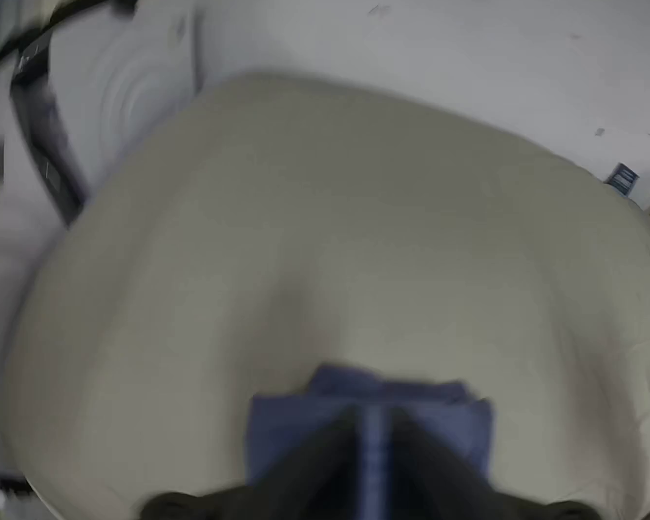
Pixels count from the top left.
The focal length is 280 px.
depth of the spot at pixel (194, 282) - 12.8 inches
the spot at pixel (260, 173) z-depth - 18.0 inches
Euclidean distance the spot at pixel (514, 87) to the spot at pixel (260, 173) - 35.1 inches
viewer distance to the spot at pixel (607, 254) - 17.0 inches
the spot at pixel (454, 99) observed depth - 31.2 inches
